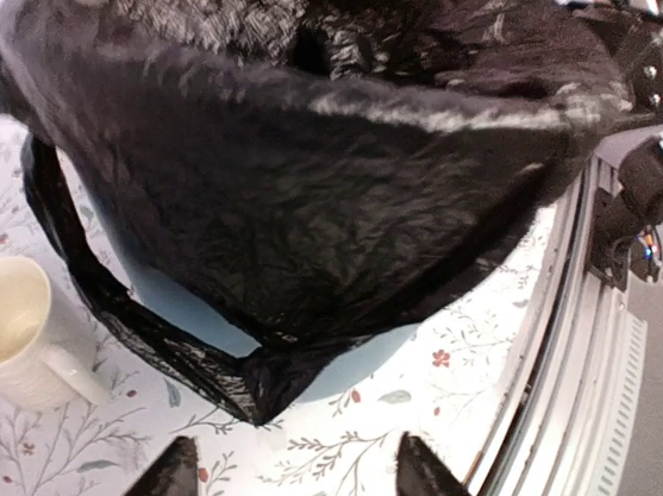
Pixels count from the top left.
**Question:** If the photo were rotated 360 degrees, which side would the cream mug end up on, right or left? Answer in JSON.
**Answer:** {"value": "left"}

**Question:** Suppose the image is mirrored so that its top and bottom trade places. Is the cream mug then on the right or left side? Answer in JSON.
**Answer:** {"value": "left"}

